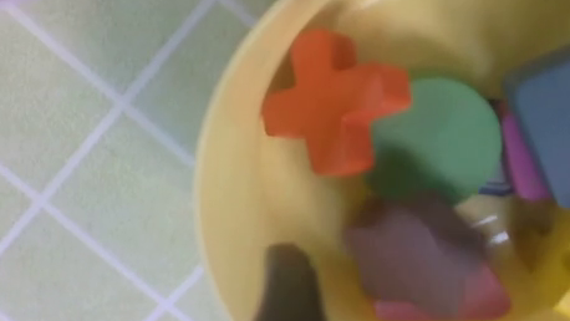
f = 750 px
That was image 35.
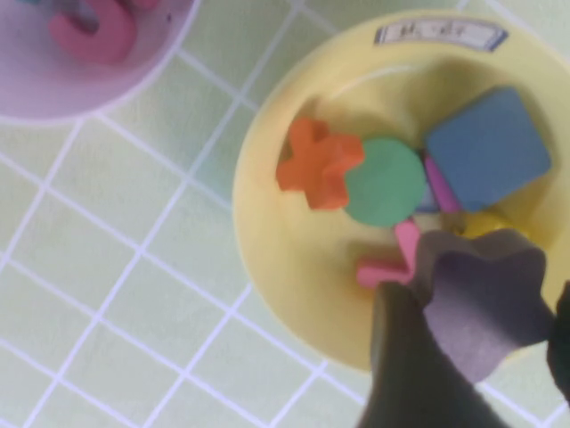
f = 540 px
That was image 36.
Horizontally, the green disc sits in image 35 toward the right.
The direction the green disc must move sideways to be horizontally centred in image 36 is left.
